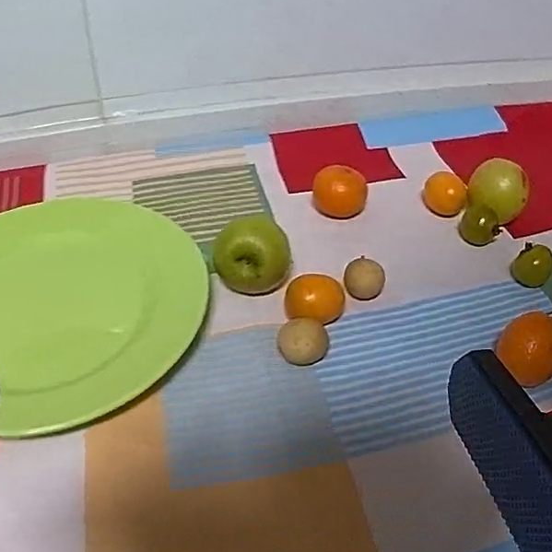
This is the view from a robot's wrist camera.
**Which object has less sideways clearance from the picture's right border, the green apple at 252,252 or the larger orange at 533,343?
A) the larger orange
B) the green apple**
A

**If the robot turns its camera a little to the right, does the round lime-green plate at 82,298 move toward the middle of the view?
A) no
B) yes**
A

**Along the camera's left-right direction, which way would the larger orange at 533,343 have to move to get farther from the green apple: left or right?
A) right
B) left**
A

